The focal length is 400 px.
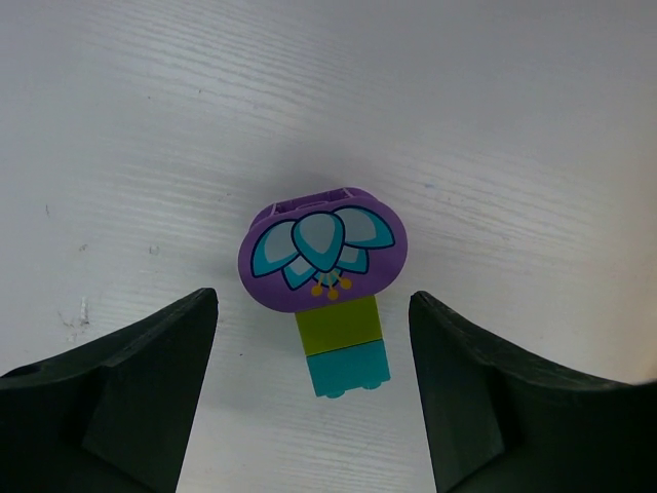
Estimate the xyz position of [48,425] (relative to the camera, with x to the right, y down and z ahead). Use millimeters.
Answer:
(-43, 27, 61)

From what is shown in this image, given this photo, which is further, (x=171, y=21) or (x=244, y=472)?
(x=244, y=472)

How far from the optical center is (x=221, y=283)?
0.179 meters

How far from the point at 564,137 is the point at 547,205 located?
0.030 metres

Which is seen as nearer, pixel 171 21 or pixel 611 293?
pixel 171 21

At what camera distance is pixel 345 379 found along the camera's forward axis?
160mm

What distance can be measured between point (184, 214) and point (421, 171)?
10.3 centimetres

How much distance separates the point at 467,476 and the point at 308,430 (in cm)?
12.9

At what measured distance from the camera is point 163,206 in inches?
6.61

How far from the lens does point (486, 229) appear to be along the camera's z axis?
18.1cm

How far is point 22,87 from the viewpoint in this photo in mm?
152

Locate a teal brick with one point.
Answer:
(348, 370)

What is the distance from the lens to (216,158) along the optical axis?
0.164 meters

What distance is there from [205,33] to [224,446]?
18.8cm

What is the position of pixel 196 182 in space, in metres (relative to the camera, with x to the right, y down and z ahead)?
(-0.053, -0.029, 0.166)

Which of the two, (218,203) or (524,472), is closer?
(524,472)

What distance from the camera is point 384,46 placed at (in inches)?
6.23

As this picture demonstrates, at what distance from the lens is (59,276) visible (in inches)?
6.78
